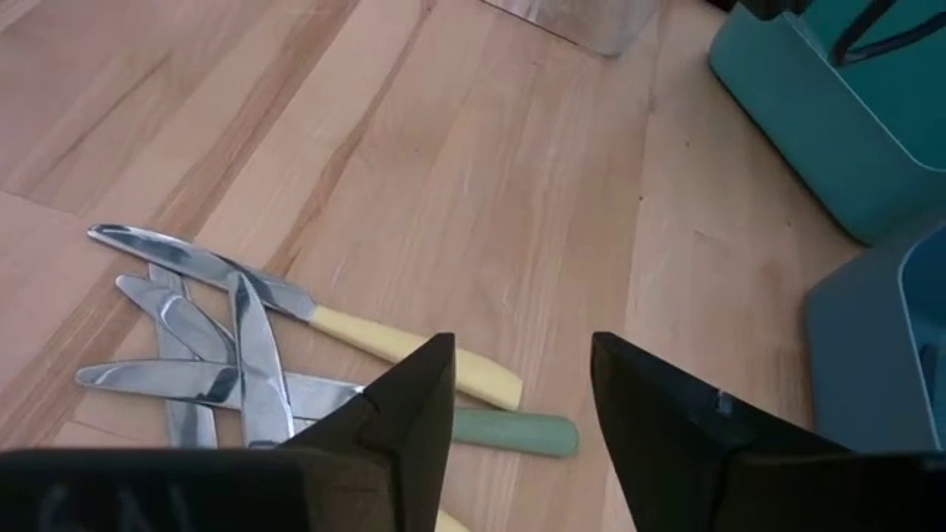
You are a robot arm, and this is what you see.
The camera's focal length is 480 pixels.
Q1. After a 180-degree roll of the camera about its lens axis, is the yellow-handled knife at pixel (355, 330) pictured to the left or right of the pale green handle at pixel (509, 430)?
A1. right

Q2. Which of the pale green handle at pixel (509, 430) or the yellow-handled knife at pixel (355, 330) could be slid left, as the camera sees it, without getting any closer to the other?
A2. the yellow-handled knife

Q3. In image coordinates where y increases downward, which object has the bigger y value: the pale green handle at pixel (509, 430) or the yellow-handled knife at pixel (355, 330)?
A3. the pale green handle

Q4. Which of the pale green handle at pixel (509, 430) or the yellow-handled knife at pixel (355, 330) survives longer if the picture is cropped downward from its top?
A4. the pale green handle

